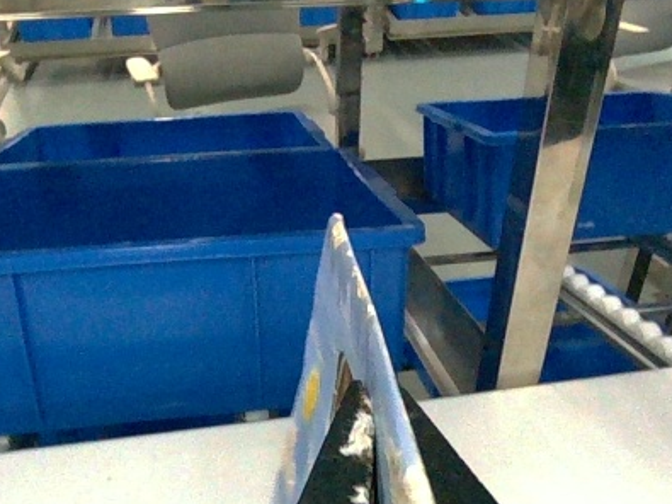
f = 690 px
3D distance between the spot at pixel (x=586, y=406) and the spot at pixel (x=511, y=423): 6.6 cm
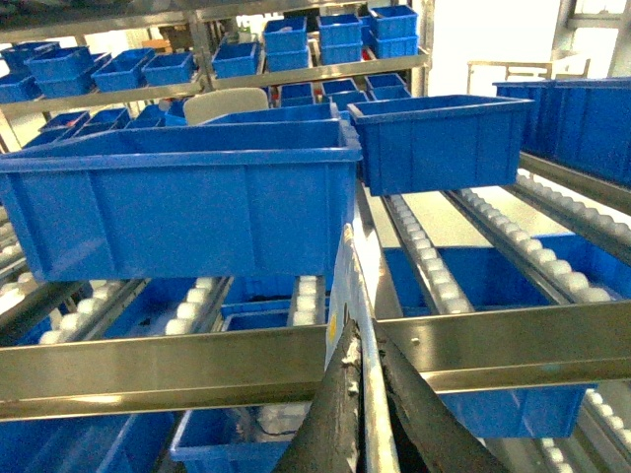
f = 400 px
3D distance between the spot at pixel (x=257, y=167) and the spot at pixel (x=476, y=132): 53.5 cm
